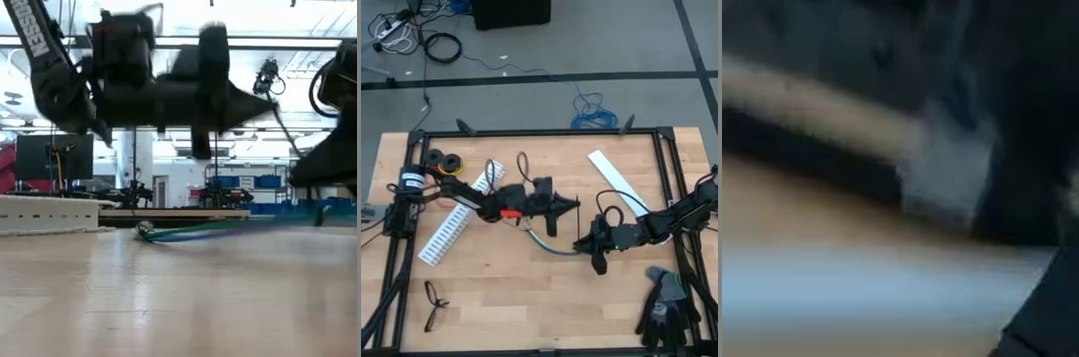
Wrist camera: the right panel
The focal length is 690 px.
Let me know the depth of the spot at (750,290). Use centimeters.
34.9 cm
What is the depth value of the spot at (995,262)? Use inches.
17.6 in
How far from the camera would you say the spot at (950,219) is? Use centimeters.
48.2 cm
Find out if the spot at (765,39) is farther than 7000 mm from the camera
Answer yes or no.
No
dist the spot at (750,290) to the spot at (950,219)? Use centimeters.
17.1 cm
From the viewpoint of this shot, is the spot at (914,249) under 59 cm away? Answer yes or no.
Yes
